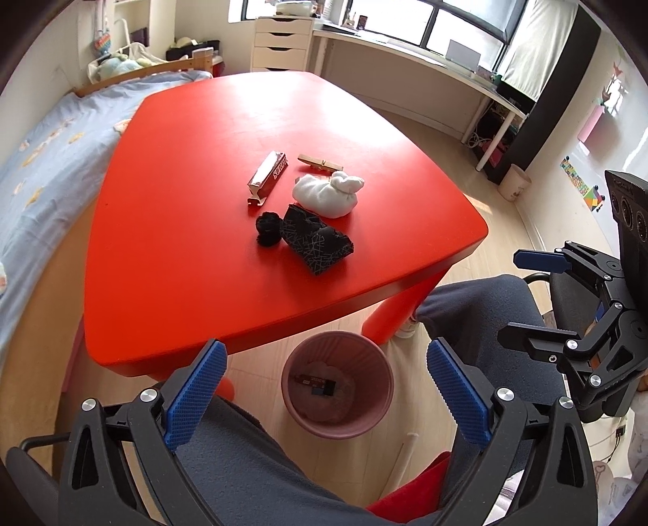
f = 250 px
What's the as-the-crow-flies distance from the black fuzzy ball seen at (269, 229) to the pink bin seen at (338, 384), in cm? 49.6 cm
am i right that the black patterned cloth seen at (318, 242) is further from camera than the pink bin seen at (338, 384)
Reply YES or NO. NO
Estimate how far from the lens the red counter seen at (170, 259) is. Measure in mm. 197 mm
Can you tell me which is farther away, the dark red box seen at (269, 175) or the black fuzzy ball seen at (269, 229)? the dark red box
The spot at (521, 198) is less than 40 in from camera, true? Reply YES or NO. NO
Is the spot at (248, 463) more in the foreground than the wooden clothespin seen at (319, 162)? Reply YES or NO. YES
